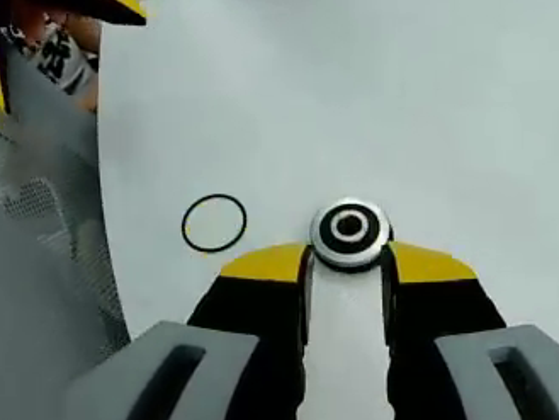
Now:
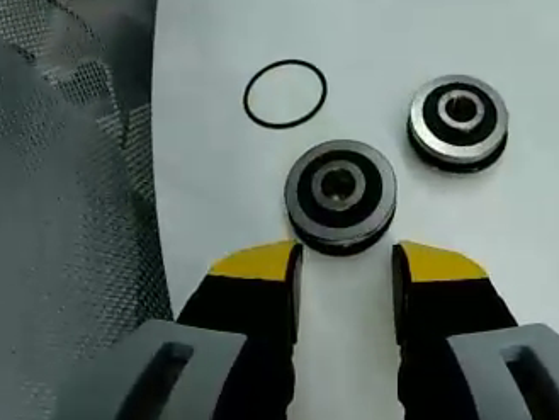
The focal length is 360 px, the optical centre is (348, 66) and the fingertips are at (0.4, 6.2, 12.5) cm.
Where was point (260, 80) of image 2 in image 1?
[193, 213]
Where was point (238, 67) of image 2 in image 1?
[174, 199]
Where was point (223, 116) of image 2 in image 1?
[167, 243]
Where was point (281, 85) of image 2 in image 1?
[210, 217]
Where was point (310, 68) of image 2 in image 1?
[231, 201]
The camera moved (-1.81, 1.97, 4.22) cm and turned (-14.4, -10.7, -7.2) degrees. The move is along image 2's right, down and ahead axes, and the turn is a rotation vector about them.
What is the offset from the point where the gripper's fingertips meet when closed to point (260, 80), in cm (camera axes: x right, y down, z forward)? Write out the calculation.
In image 1: (193, 213)
Lens distortion: too large to triangulate
Depth ≈ 19.1 cm
Right of the camera = (x − centre x) × depth / focal length = (260 − 348) × 19.1 / 360 = -4.7 cm
Down from the camera = (y − centre y) × depth / focal length = (80 − 66) × 19.1 / 360 = 0.7 cm
From the fingertips = (right, down, depth) − fingertips = (-4.7, 0.7, 19.1) − (0.4, 6.2, 12.5) = (-5.1, -5.5, 6.6) cm
Is that point where the fingertips would close? no
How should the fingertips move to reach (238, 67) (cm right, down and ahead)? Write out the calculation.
In image 1: (174, 199)
Lens distortion: too large to triangulate
Depth ≈ 19.9 cm
Right of the camera = (x − centre x) × depth / focal length = (238 − 348) × 19.9 / 360 = -6.1 cm
Down from the camera = (y − centre y) × depth / focal length = (67 − 66) × 19.9 / 360 = 0.1 cm
From the fingertips = (right, down, depth) − fingertips = (-6.1, 0.1, 19.9) − (0.4, 6.2, 12.5) = (-6.5, -6.1, 7.4) cm
Is that point where the fingertips would close? no
